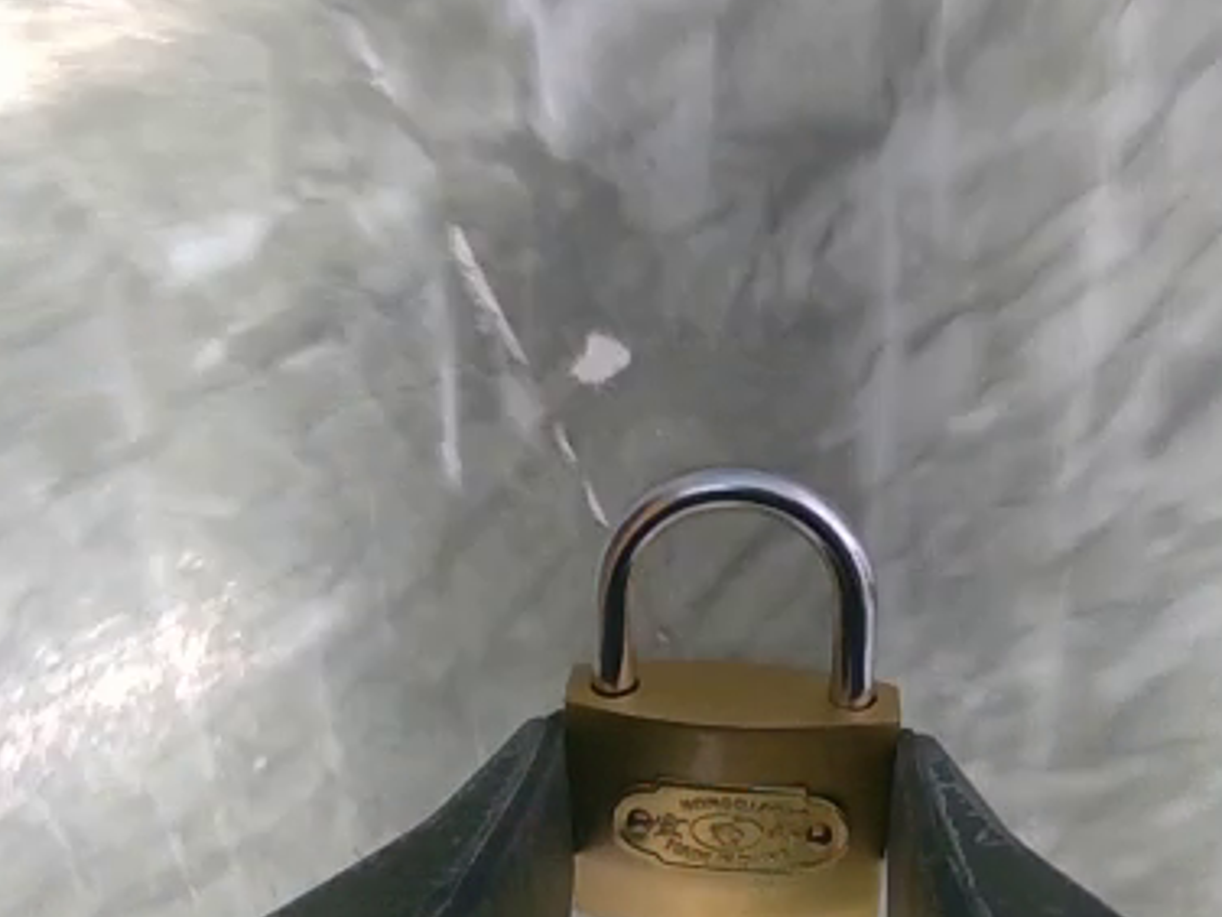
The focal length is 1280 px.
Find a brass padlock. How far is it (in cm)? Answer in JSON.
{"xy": [729, 785], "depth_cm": 14.0}
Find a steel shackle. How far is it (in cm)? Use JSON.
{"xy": [723, 486], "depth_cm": 13.6}
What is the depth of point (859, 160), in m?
0.150
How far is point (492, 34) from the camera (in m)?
0.134
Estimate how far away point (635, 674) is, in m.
0.140
